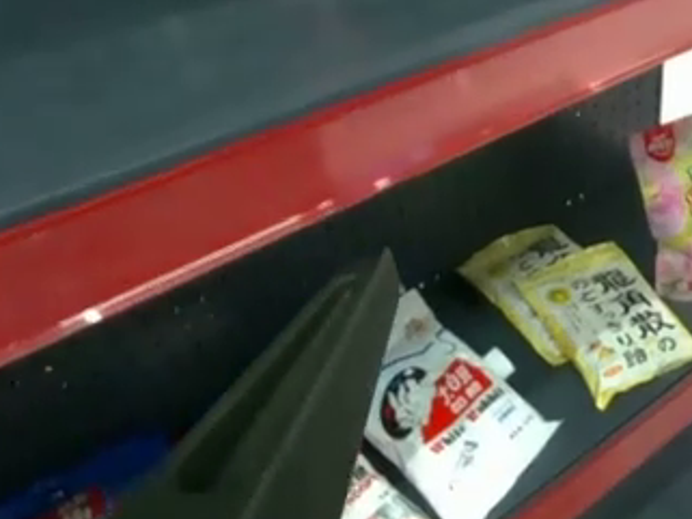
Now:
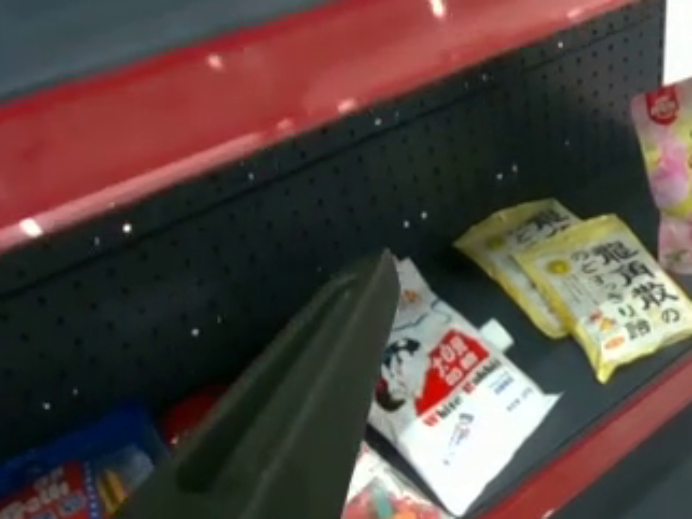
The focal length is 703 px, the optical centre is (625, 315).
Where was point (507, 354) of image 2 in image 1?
[509, 381]
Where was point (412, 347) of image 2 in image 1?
[419, 376]
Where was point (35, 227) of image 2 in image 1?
[96, 315]
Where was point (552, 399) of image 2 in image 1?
[553, 426]
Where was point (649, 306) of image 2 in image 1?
[646, 335]
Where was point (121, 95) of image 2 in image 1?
[175, 189]
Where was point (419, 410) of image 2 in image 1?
[425, 437]
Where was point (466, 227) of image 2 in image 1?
[470, 253]
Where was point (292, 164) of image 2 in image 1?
hidden
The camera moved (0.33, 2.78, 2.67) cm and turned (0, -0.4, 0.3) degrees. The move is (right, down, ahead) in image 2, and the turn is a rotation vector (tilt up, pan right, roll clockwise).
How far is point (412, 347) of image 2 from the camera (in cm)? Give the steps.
Same point in image 1: (419, 376)
Lens distortion: small
Without the rotation = (419, 376) rotated by (0, 0.4, -0.3) degrees = (425, 377)
Shift in y = 377 - 347 = 30 px
Pixels from centre = 377 - 315 = 62 px
Depth = (focal length * move down - pixels from centre * move ahead) / shift = (703 * 2.78 - 62 * 2.67) / 30 = (1954.34 - 165.54) / 30 = 1788.8 / 30 = 59.6 cm
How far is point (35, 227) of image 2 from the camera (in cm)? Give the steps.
Same point in image 1: (96, 315)
Lens distortion: too large to triangulate
Depth ≈ 22.5 cm
